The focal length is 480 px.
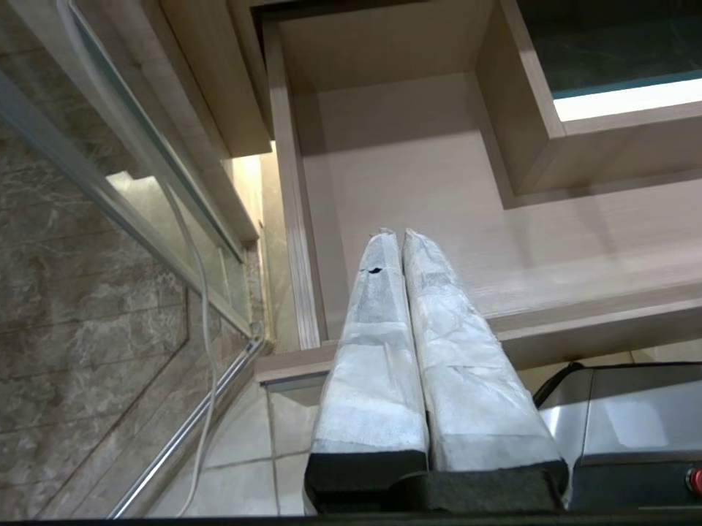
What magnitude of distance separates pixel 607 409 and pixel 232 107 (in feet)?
1.807

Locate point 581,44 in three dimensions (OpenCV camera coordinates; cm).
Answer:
(33.8, -32.1, 68.1)

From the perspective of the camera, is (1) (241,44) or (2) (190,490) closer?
(1) (241,44)

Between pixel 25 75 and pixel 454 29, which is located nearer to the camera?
pixel 25 75

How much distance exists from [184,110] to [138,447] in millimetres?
501

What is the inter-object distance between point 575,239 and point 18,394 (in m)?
0.843

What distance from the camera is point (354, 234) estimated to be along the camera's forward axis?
571mm

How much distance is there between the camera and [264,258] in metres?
0.814

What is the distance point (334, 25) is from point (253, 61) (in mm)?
102

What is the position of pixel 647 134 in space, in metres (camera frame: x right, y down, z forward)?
(0.316, -0.138, 0.493)

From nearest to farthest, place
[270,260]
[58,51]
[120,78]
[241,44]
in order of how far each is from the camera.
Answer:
[58,51]
[120,78]
[241,44]
[270,260]

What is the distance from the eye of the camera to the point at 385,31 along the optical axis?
0.550 m

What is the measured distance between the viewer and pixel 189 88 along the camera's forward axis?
19.81 inches

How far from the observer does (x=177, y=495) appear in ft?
2.252

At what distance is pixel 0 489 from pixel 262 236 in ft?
1.787

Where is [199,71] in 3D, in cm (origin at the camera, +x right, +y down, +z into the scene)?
(-16.9, -21.3, 52.1)

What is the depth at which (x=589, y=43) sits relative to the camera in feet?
2.234

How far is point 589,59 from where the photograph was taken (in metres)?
0.671

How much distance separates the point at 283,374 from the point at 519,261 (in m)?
0.347

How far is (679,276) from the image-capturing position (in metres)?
0.540

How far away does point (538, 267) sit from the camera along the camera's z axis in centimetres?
54.9

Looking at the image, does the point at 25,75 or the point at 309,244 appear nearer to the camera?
the point at 25,75

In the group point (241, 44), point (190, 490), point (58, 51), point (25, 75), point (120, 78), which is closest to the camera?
point (25, 75)
